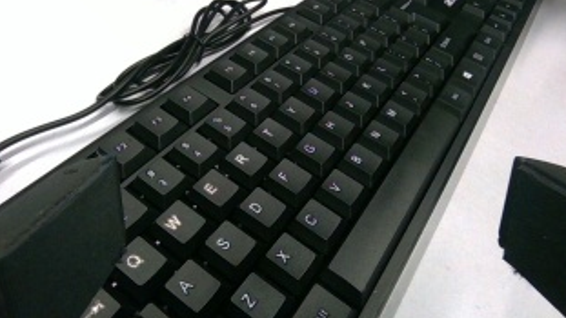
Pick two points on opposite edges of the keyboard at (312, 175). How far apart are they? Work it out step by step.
Real span ≈ 12.7 cm
Edges: (159, 98), (421, 230)
Apparent span = √((421 - 159)² + (230 - 98)²) = 293 px
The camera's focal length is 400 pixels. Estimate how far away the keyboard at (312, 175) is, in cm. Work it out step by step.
Distance = focal length · real span / apparent span = 400 · 12.7 / 293 = 17.3 cm
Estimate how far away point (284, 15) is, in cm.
24.2
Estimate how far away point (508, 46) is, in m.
0.26
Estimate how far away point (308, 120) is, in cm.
18.3
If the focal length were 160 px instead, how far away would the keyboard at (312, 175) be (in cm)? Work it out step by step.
Distance = focal length · real span / apparent span = 160 · 12.7 / 293 = 6.9 cm
